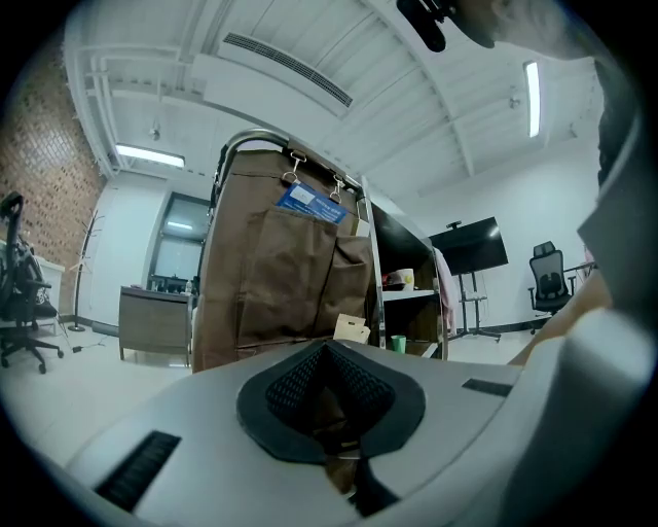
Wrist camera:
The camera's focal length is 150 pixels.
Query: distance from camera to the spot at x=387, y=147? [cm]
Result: Around 210.8 centimeters.
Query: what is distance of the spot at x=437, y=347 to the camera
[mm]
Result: The depth is 754 millimeters.
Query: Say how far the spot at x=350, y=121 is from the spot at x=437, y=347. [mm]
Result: It's about 2635 millimeters.
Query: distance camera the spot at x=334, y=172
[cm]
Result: 30.7 centimeters.
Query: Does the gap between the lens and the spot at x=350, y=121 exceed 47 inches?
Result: Yes.
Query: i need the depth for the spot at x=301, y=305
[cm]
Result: Around 21.2 centimeters.
